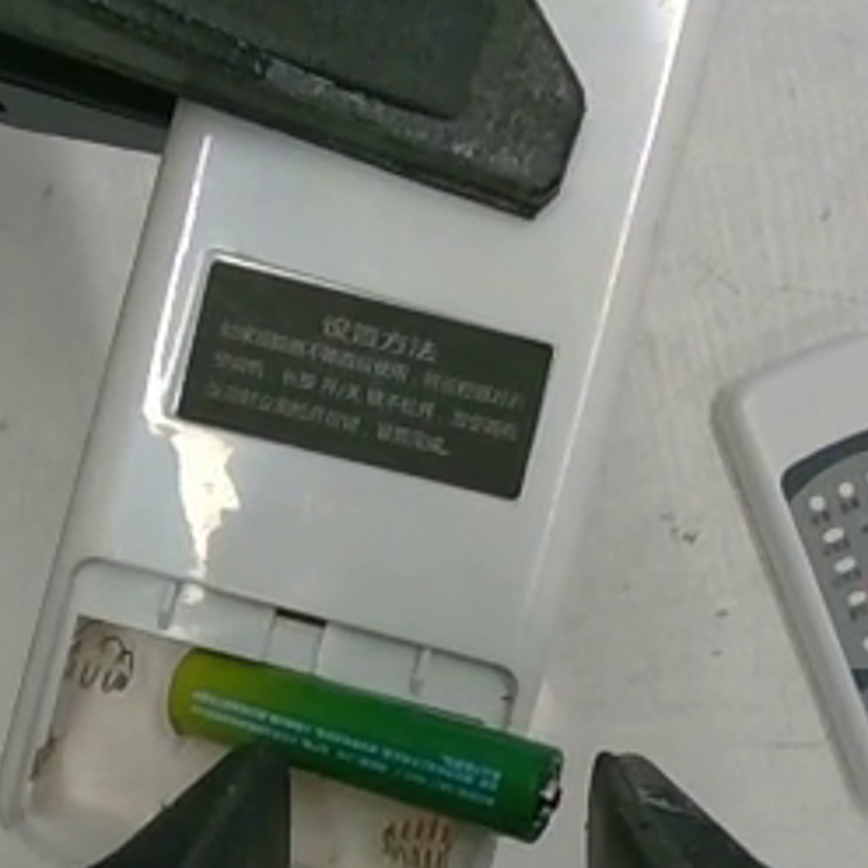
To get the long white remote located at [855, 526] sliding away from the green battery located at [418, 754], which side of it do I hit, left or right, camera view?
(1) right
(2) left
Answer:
2
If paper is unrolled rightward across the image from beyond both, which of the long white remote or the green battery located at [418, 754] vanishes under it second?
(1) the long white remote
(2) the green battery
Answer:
1
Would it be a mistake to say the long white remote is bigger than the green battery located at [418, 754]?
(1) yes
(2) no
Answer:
2
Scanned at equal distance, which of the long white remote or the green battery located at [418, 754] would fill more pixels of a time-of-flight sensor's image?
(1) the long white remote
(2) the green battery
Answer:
1
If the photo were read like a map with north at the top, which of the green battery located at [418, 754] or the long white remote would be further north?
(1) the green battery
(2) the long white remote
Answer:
2
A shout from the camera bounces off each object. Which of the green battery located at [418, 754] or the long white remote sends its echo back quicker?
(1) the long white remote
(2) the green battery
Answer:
2
